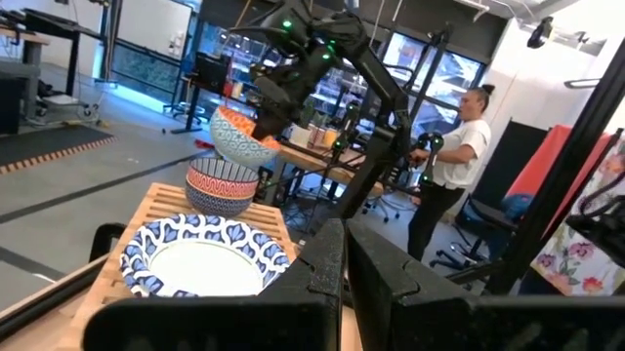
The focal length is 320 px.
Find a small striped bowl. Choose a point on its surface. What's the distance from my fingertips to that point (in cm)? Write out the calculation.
Where the fingertips would meet: pixel (345, 233), depth ~ 11.0 cm
Small striped bowl: pixel (222, 185), depth ~ 50.7 cm
Forward = object depth - fingertip depth = 50.7 - 11.0 = 39.7 cm
Right of the fingertips ~ -16.0 cm
Down from the fingertips ~ -0.8 cm
Total distance = sqrt(forward**2 + right**2 + down**2) = sqrt(39.7**2 + (-16.0)**2 + (-0.8)**2) = 42.8 cm
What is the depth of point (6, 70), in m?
2.97
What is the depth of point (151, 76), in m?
5.22
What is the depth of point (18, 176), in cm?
243.1
